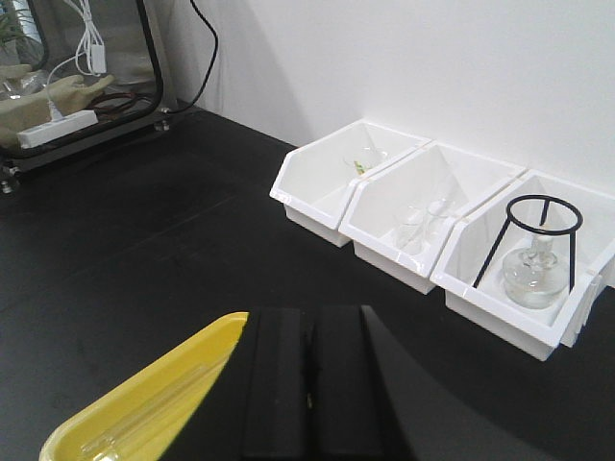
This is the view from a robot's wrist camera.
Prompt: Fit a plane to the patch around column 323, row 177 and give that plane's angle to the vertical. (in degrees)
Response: approximately 7 degrees

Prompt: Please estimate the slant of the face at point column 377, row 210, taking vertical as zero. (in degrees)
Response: approximately 5 degrees

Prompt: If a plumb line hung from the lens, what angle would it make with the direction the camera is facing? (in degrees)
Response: approximately 55 degrees

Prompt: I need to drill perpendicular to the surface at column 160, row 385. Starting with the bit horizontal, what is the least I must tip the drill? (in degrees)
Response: approximately 23 degrees

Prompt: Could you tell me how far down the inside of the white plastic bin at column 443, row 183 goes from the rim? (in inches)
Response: approximately 4.1 in

